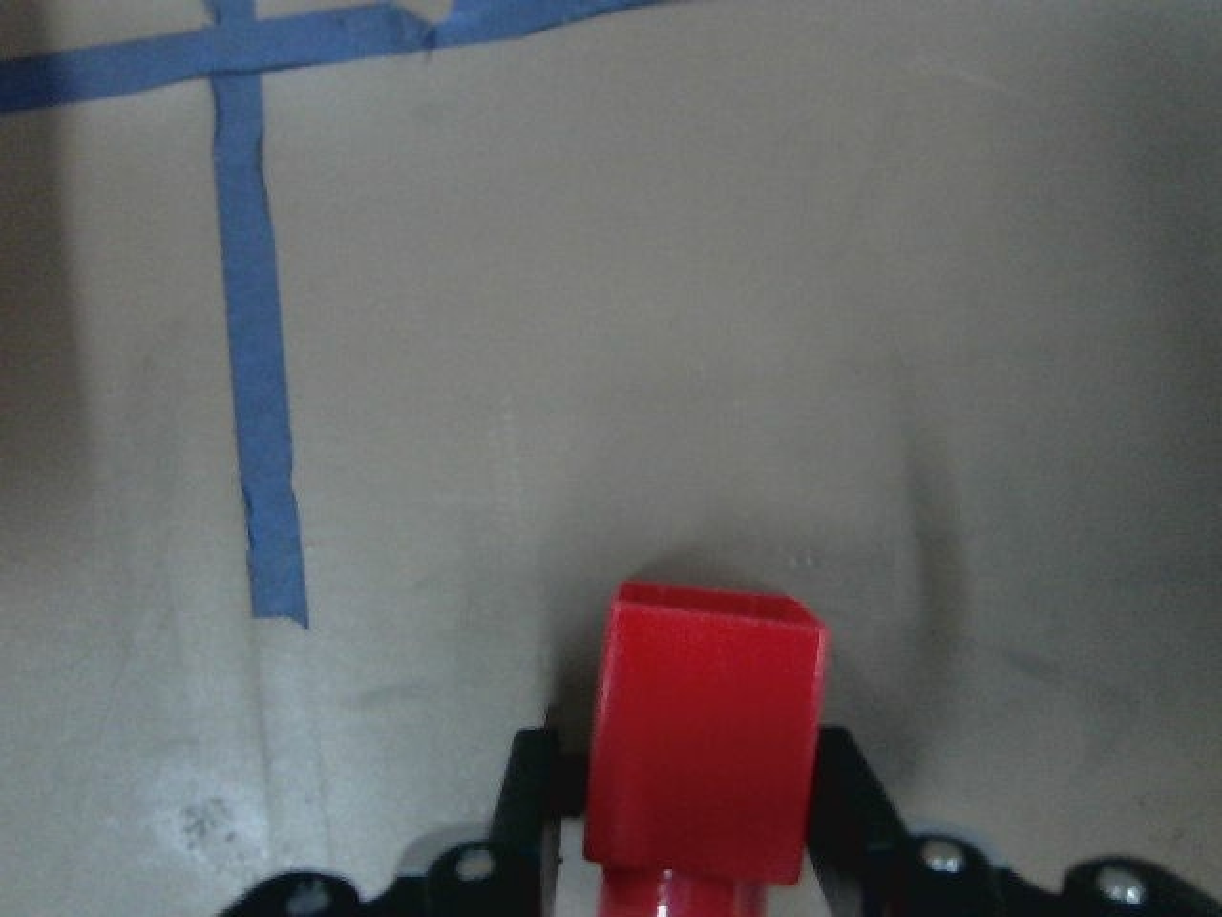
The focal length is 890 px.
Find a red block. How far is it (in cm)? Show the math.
Pixel: (711, 688)
Opposite edges: (596, 723), (813, 743)
Size in the image = √((813 − 596)² + (743 − 723)²) = 218 px
Actual size ≈ 3.1 cm
Depth = focal length × actual size / size in the image = 890 × 3.1 / 218 = 12.7 cm
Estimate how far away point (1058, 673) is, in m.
0.154
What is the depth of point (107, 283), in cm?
16.5
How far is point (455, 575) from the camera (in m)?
0.160
